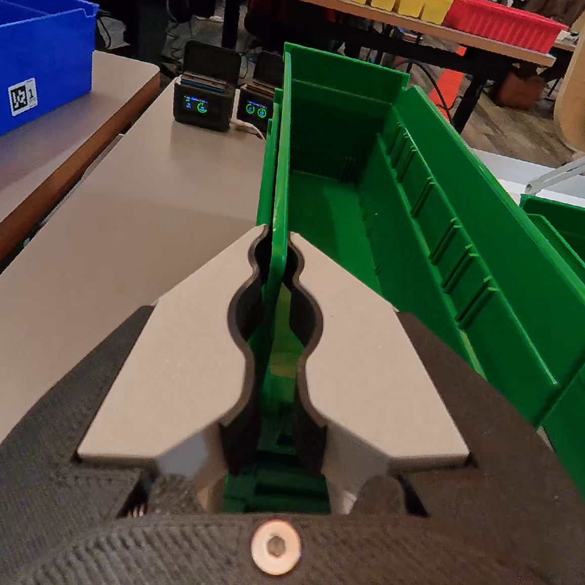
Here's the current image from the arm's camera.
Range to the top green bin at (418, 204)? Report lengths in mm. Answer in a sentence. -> The top green bin at (418, 204) lies at roughly 251 mm from the camera.
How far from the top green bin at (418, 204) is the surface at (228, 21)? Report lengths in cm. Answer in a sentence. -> distance from the surface at (228, 21) to the top green bin at (418, 204) is roughly 203.9 cm
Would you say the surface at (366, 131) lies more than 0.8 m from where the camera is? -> no
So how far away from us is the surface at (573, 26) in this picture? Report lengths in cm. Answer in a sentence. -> In this image, the depth of the surface at (573, 26) is roughly 373.6 cm.
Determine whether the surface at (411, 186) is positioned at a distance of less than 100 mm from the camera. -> no
